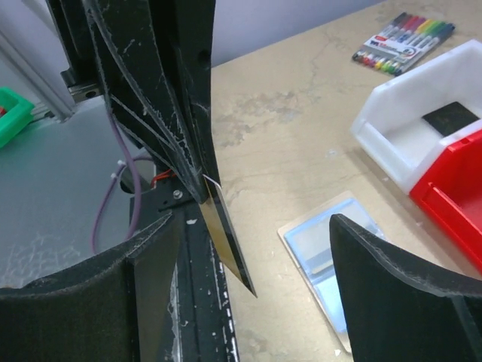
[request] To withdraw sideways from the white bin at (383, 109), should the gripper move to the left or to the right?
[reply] left
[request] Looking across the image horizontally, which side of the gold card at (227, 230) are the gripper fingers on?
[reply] right
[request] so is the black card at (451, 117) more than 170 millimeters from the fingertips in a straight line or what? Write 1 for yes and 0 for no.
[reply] 1
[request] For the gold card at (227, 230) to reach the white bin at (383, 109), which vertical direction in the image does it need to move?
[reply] up
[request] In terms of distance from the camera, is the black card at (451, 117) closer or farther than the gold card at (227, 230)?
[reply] farther
